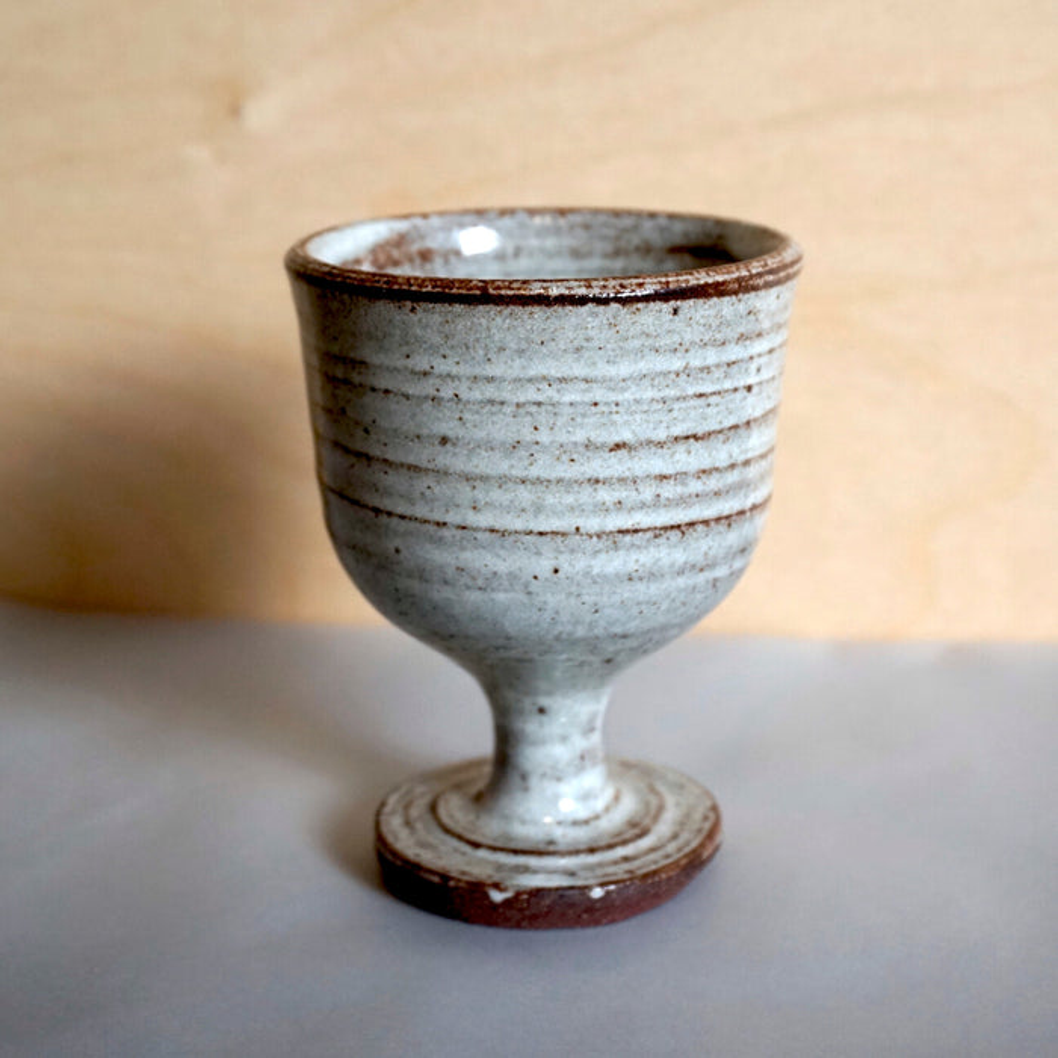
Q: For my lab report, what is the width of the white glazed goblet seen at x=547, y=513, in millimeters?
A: Approx. 70 millimeters.
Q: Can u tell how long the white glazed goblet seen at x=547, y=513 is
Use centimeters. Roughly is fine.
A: Approx. 11 centimeters.
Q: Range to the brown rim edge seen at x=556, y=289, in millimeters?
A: Approx. 379 millimeters.
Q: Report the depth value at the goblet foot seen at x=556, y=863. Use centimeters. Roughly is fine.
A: Approx. 43 centimeters.
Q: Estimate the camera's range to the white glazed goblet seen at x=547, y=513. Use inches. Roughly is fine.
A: Approx. 15 inches.
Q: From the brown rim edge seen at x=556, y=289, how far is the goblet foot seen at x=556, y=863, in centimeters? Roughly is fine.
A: Approx. 10 centimeters.
